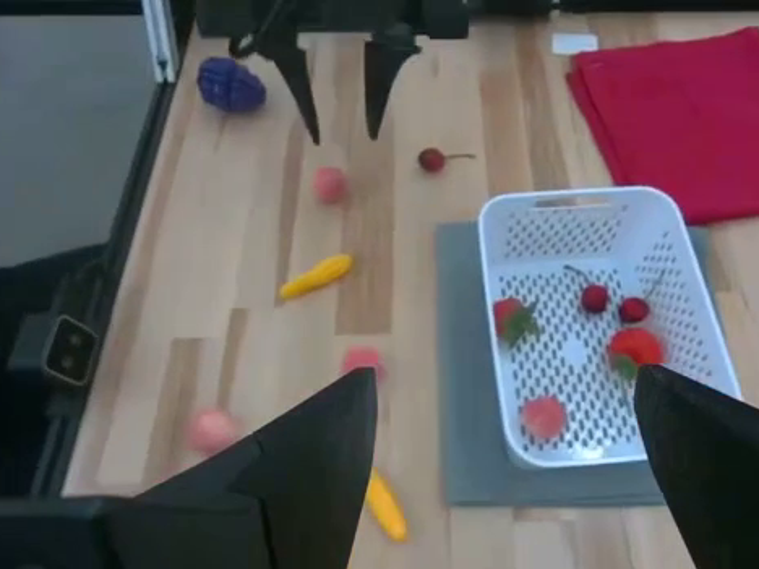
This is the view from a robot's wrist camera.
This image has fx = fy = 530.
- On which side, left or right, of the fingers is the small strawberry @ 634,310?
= right
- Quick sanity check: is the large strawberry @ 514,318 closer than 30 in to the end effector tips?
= yes
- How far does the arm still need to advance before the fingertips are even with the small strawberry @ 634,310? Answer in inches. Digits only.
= 11.5
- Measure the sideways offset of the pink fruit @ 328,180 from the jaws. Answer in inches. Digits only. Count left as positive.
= 5.0
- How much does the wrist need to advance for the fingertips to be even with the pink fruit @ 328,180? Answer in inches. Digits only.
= 15.0
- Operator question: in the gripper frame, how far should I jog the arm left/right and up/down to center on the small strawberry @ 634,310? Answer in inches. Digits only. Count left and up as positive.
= (-5.1, -4.0)
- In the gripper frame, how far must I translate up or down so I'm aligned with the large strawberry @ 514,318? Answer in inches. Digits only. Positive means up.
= -4.0
